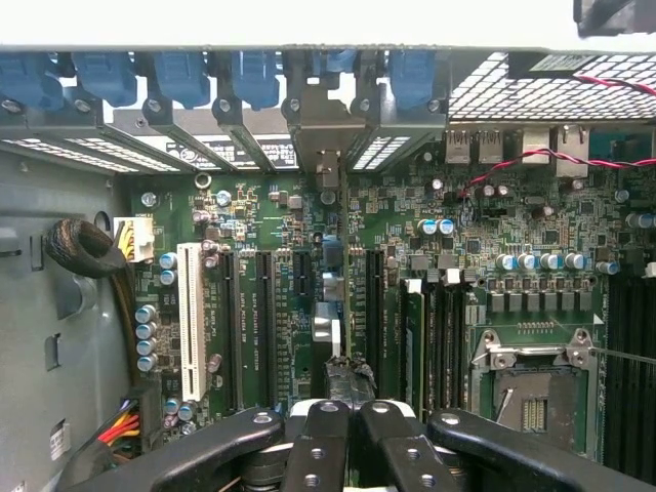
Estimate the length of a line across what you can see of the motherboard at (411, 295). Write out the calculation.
True size ~ 27.4 cm
Endpoints: (136, 284), (607, 304)
Size in the image = sqrt((607 - 136)**2 + (304 - 284)**2) = 471 px
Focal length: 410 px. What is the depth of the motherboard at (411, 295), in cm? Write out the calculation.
Depth = focal length * true size / size in the image = 410 * 27.4 / 471 = 23.9 cm
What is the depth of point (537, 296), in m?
0.230
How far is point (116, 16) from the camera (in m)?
0.076
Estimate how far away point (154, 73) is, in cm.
11.2
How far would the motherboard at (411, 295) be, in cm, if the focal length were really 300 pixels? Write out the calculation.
Depth = focal length * true size / size in the image = 300 * 27.4 / 471 = 17.5 cm
